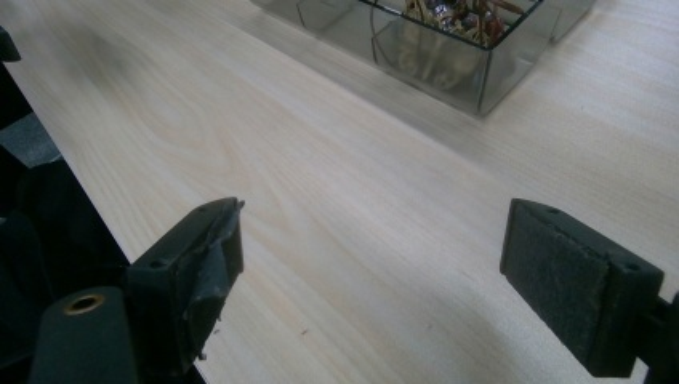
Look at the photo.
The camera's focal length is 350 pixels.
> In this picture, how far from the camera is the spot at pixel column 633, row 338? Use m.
0.064 meters
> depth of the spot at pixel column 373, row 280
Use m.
0.136 meters
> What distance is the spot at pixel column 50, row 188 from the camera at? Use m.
0.282 meters
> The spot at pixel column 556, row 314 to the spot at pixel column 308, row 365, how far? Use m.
0.084 meters
